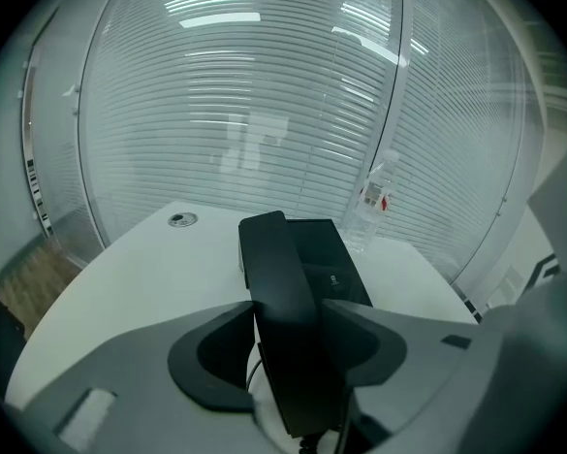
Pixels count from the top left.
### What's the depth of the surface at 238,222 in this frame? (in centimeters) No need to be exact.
around 33 cm

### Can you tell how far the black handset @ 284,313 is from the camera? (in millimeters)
around 99 mm

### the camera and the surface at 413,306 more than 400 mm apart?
no

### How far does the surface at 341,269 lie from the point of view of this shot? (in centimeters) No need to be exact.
around 15 cm

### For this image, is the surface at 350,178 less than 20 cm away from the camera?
no

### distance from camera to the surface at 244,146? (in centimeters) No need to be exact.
around 34 cm

